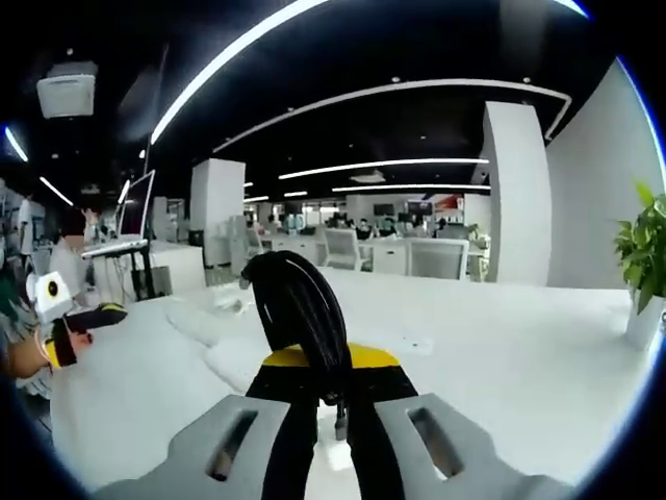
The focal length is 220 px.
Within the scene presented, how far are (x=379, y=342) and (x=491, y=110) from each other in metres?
2.97

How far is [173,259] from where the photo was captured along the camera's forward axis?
169.5 centimetres

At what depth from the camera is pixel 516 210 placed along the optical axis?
5.788 feet

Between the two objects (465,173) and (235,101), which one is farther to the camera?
(465,173)

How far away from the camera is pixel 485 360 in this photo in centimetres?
28.5

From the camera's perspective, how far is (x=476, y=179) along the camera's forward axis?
13.706 feet

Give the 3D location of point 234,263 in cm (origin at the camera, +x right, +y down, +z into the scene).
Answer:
(-177.4, 25.8, 373.5)

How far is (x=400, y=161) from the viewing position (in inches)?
172.58

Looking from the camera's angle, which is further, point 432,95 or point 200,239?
point 200,239

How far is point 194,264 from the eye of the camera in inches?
74.48

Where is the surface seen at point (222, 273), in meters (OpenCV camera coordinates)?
(-2.125, 0.476, 3.870)

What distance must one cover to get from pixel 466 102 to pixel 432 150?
1.71 m

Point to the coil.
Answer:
(297, 313)

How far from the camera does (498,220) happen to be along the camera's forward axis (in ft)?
6.43

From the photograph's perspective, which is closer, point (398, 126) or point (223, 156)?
point (398, 126)

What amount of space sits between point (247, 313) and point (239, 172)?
4.95m

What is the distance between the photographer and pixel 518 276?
1769mm

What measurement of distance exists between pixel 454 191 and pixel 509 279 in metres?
3.25
